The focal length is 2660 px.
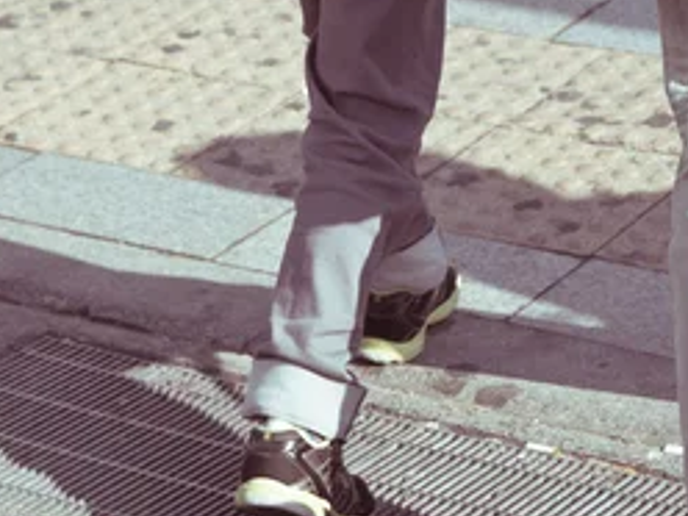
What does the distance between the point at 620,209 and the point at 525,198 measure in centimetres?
18

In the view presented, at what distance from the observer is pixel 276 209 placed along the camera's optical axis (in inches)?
190

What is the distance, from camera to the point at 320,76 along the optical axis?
3.68 metres

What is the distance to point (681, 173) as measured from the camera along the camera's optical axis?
3.14 m

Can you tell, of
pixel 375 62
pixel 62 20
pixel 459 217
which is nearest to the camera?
pixel 375 62

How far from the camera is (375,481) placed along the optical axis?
155 inches

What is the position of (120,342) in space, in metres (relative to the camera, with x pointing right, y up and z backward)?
(-0.37, -0.14, -4.41)

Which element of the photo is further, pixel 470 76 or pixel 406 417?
pixel 470 76

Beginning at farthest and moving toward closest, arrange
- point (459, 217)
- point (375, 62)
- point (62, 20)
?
point (62, 20)
point (459, 217)
point (375, 62)

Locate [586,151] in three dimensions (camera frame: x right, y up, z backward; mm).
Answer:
(454, 200, -4985)

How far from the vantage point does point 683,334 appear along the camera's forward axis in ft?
10.3

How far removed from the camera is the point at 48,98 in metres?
5.38

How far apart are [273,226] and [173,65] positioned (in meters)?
0.84

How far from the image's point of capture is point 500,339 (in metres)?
4.35

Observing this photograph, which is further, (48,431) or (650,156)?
(650,156)

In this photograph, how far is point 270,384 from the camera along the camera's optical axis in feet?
12.1

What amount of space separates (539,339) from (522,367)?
0.30 feet

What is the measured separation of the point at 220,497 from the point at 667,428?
2.25ft

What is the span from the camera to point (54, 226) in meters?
4.83

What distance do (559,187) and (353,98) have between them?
1.23 meters

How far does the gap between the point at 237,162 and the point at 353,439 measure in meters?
1.08

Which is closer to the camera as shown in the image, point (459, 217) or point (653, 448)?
point (653, 448)

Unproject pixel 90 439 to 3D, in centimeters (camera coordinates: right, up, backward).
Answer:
(-39, -28, -410)
